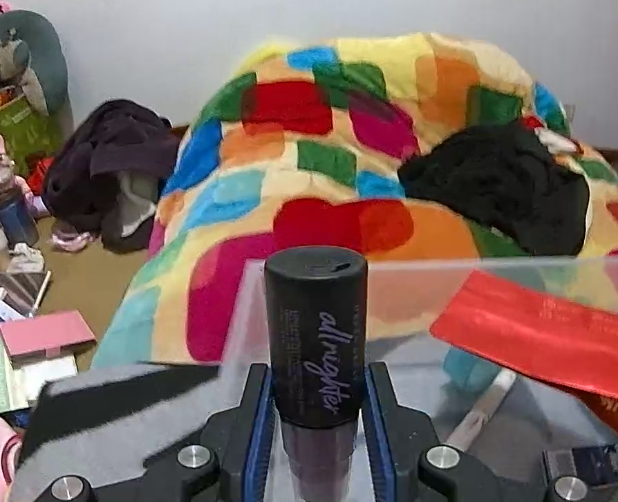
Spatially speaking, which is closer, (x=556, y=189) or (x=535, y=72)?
(x=556, y=189)

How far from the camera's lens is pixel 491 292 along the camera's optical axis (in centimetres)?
17.8

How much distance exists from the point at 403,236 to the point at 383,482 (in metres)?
0.392

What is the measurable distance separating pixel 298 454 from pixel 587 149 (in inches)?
35.60

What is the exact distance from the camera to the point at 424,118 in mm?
781

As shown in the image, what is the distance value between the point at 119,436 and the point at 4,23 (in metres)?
1.811

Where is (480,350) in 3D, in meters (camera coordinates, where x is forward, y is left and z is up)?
(0.149, -0.065, -0.038)

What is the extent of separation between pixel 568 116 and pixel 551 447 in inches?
79.48

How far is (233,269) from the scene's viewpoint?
42.4cm

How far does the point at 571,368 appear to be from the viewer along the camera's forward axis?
0.131 m

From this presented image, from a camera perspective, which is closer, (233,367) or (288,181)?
(233,367)

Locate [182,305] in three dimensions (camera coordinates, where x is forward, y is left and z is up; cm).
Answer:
(40.2, 12.5, -5.2)

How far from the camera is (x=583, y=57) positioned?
149.6 centimetres

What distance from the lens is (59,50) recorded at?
1342 mm

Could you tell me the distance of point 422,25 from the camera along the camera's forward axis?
1461 millimetres

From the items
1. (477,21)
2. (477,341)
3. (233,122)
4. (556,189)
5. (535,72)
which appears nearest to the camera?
(477,341)

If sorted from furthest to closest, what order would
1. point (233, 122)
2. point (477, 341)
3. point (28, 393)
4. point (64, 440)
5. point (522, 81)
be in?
point (522, 81) > point (233, 122) > point (28, 393) > point (64, 440) > point (477, 341)

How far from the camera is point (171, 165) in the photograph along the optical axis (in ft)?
2.656

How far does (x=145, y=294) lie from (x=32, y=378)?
0.261m

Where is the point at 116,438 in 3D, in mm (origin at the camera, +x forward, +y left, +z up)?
(209, 111, -106)

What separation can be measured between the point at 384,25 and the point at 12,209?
1.403 meters

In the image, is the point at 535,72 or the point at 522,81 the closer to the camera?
the point at 522,81

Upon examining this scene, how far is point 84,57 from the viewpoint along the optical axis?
1.433 m
